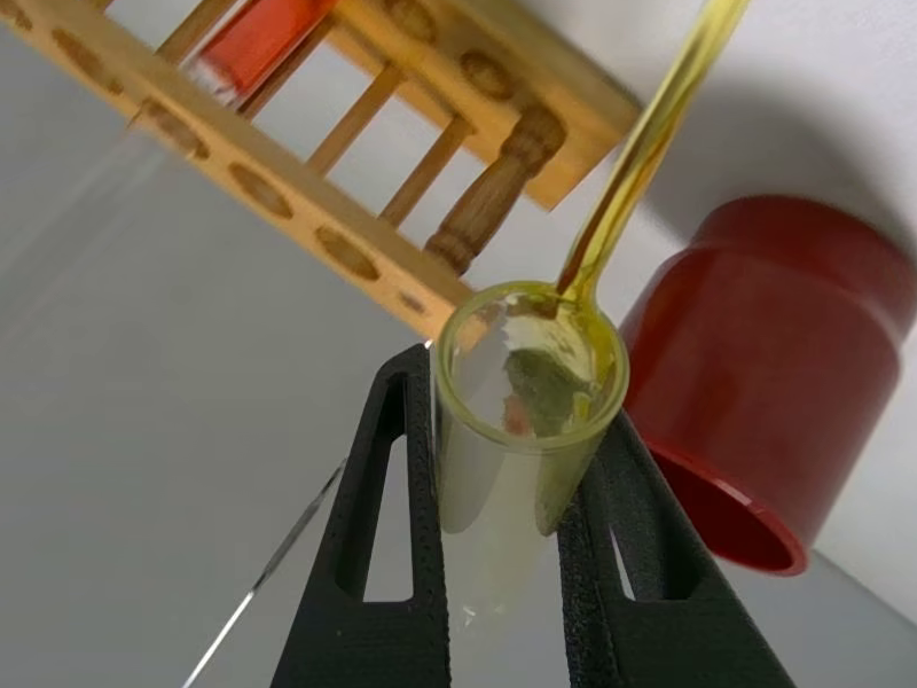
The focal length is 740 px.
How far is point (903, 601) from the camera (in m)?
0.451
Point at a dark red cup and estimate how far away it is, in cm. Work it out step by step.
Pixel: (769, 320)
Opposite edges: (632, 310), (871, 428)
Size in pixels = √((871 - 632)² + (428 - 310)²) = 267 px
Actual size ≈ 7.3 cm
Distance = focal length · actual size / size in pixels = 740 · 7.3 / 267 = 20.2 cm
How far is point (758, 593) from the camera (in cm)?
45.9
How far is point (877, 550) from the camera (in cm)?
41.0
